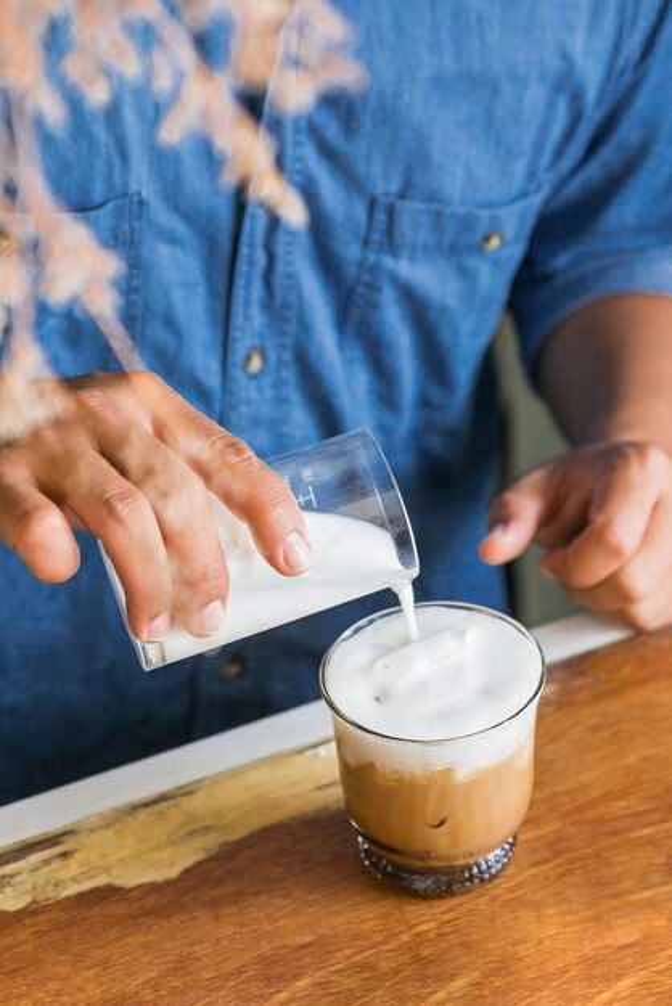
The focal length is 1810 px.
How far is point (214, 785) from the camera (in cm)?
72.2
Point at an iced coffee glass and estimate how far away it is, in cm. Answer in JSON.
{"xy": [426, 767], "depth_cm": 64.1}
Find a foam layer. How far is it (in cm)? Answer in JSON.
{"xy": [434, 688], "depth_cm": 65.1}
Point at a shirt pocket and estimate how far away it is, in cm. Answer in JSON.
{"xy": [430, 307], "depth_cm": 89.1}
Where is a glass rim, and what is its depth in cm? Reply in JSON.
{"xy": [433, 605], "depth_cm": 70.4}
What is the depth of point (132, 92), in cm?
77.5
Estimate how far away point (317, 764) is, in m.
0.73
